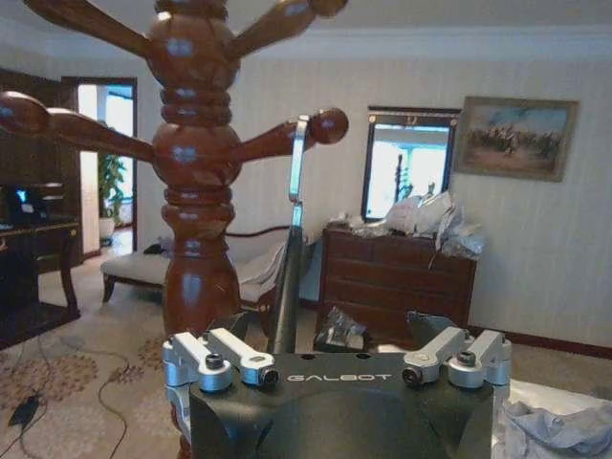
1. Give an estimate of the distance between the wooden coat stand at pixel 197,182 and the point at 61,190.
14.9 feet
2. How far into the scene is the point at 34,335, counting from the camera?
8.8 feet
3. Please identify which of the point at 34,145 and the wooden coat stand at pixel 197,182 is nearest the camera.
The wooden coat stand at pixel 197,182
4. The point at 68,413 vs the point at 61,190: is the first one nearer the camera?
Yep
